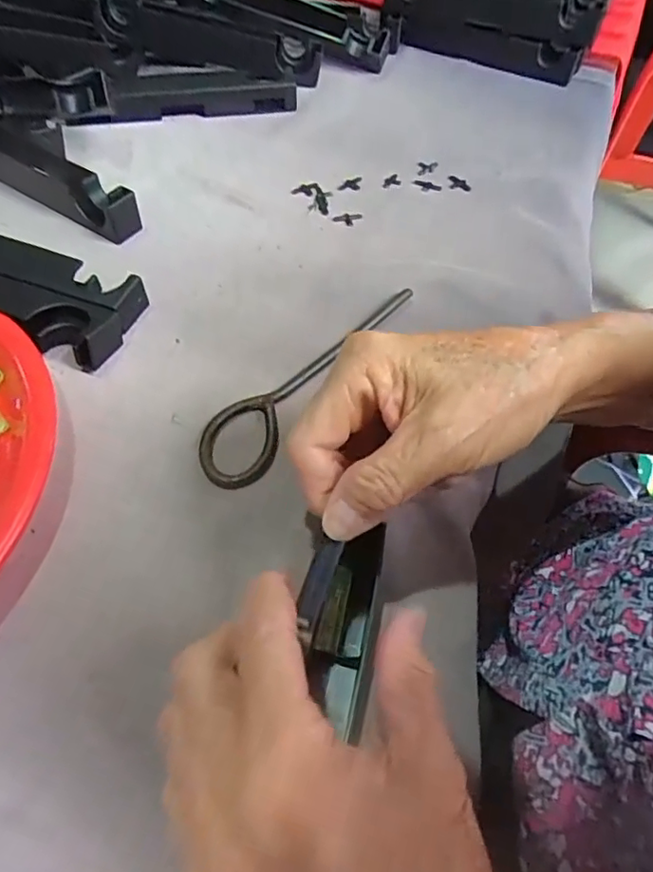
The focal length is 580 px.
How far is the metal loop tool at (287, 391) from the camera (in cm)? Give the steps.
Edge pixels: (401, 290), (237, 489)
True span across the line of sight ≈ 15.3 cm
Span in pixels = √((401 − 237)² + (489 − 290)²) = 258 px
Depth = focal length × true span ÷ span in pixels = 580 × 15.3 ÷ 258 = 34.4 cm
